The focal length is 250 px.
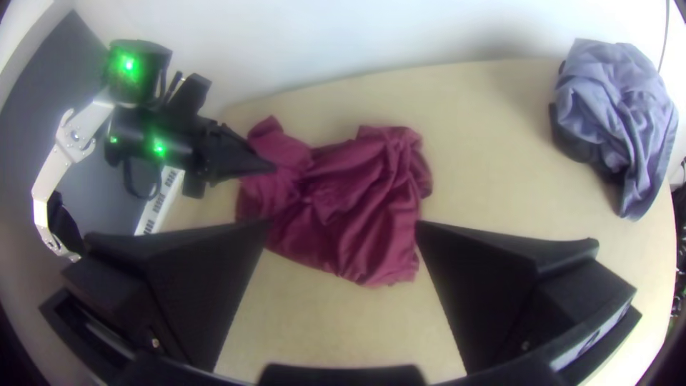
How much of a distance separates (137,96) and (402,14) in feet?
1.741

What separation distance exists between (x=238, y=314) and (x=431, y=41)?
0.698m

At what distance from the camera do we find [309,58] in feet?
2.222

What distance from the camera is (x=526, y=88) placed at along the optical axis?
1.028ft

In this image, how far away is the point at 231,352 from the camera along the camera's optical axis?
0.958ft

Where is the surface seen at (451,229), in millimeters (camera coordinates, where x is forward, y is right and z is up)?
(81, 39, -24)

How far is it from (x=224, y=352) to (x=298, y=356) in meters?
0.166

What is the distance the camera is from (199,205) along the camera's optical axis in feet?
1.885

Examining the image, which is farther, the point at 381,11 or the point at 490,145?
the point at 381,11

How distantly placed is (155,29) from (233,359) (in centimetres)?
114.5

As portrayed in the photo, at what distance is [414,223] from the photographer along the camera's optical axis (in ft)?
0.944

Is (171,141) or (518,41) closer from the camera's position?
(171,141)

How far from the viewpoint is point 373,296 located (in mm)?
268

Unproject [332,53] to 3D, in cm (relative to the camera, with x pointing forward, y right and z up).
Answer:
(63.7, -3.1, 30.9)

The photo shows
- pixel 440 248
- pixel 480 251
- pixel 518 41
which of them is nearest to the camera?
pixel 480 251

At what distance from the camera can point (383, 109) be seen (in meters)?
0.443

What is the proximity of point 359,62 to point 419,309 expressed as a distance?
60.3 cm

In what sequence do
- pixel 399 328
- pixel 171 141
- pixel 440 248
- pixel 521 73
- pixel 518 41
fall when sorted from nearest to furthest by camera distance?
pixel 440 248 → pixel 171 141 → pixel 399 328 → pixel 521 73 → pixel 518 41

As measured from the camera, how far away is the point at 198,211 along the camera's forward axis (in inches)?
22.10

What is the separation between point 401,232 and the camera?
0.921 ft

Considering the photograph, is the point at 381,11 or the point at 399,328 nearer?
the point at 399,328

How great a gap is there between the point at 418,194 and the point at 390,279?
11.0 centimetres

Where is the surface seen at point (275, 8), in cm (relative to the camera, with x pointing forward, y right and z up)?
(54.3, -18.2, 41.4)
